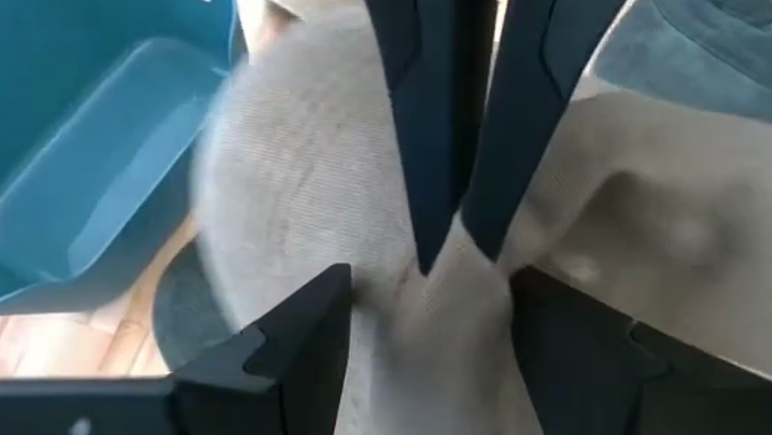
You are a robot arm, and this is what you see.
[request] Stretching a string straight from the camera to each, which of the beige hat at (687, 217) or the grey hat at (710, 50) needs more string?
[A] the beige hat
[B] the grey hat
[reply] [B] the grey hat
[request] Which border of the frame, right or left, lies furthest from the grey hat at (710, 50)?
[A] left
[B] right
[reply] [A] left
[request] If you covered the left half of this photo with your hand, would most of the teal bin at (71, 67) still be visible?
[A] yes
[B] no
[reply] [B] no
